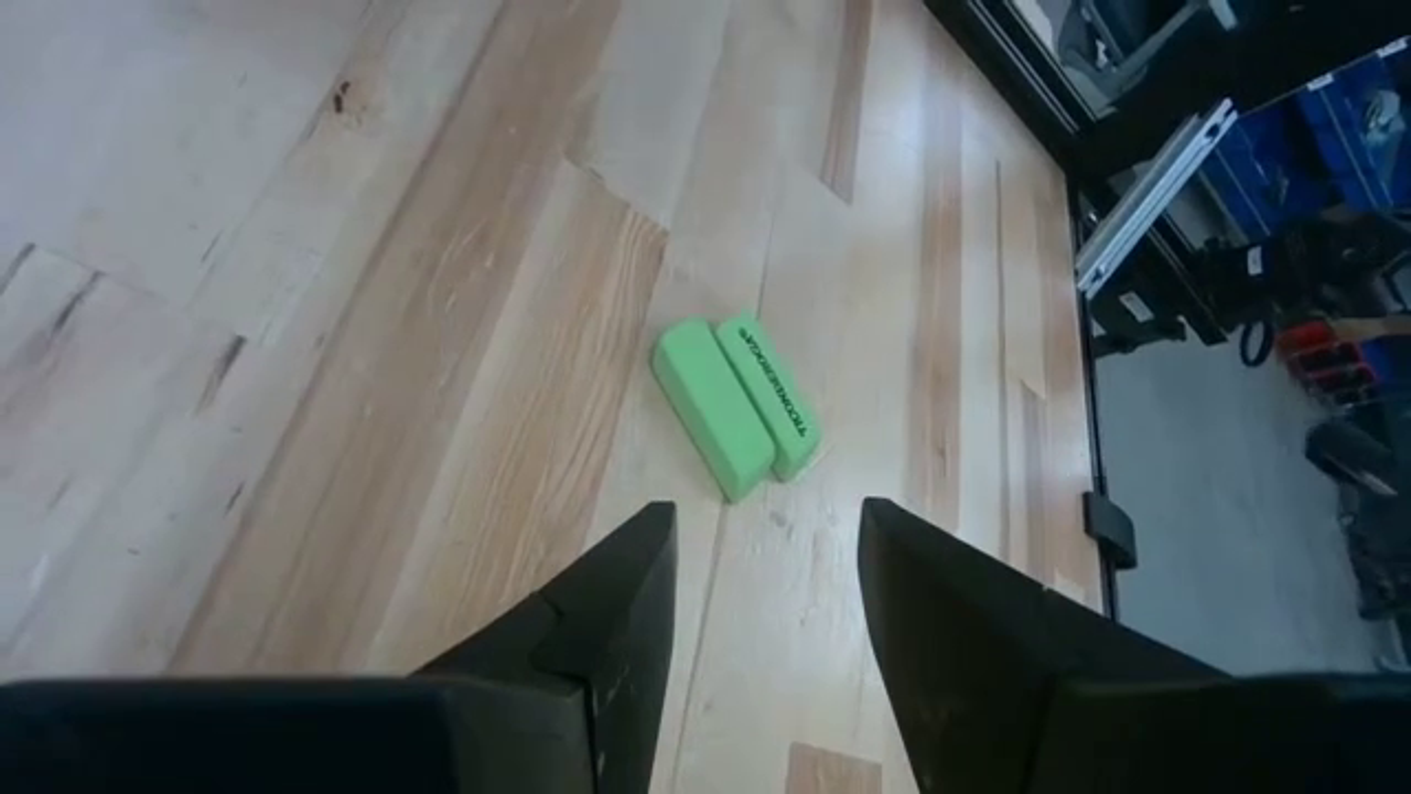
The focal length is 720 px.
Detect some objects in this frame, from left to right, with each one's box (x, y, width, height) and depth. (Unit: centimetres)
green rectangular block: [650, 320, 126, 183]; 22.5 cm
green rectangular block: [714, 315, 106, 166]; 24.6 cm
silver metal bar: [1076, 99, 163, 199]; 48.4 cm

